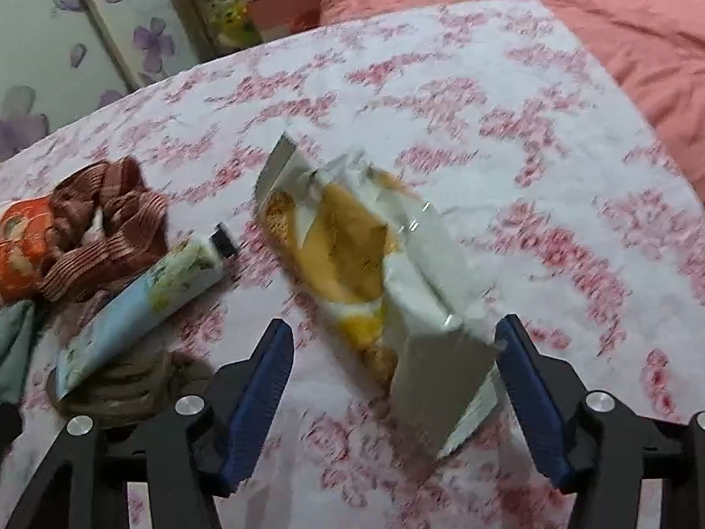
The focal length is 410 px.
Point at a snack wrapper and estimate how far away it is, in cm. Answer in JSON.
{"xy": [375, 254], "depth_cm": 13.3}
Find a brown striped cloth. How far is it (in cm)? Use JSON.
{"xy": [75, 268], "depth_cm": 14.9}
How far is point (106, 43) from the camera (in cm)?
120.8
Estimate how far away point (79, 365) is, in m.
0.129
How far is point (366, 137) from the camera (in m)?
0.221
